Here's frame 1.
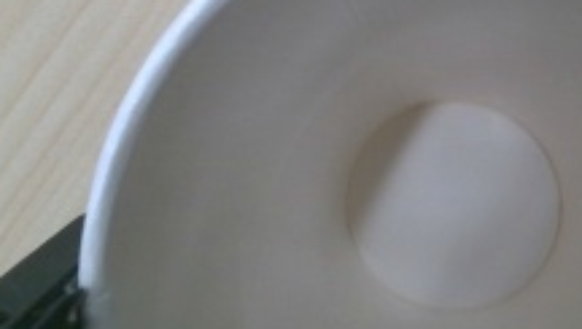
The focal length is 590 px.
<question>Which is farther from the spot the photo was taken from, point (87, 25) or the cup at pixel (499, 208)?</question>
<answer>point (87, 25)</answer>
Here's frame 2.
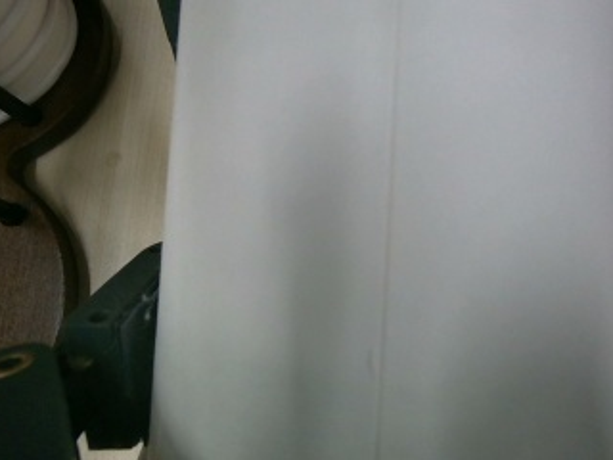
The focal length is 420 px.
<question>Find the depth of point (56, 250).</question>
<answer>5.9 in</answer>
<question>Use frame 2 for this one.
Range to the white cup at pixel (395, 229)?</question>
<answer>1.9 in</answer>
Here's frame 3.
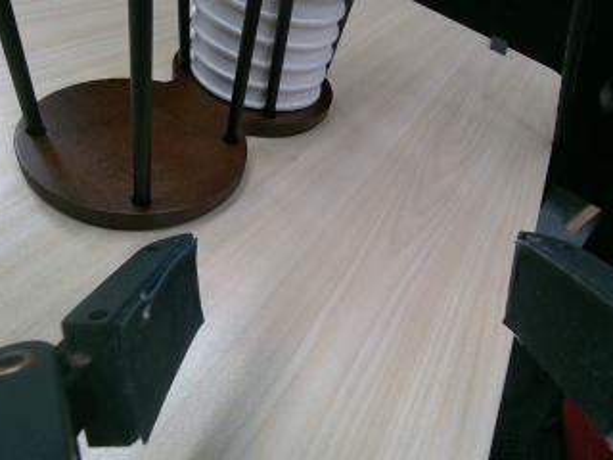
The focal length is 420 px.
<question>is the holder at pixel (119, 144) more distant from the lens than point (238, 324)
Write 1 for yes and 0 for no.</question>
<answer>1</answer>
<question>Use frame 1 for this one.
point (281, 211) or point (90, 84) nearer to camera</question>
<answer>point (281, 211)</answer>
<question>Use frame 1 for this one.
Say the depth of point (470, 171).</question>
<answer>6.1 in</answer>
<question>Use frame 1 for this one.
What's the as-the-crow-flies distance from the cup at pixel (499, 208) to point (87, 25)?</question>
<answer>5.3 in</answer>
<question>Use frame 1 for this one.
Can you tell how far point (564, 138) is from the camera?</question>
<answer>4.8 in</answer>
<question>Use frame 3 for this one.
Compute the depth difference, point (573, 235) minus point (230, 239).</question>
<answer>49.4 in</answer>
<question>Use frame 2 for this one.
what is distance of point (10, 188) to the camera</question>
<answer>6.0 in</answer>
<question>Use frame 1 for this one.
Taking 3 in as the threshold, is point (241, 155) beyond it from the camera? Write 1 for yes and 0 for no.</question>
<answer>1</answer>
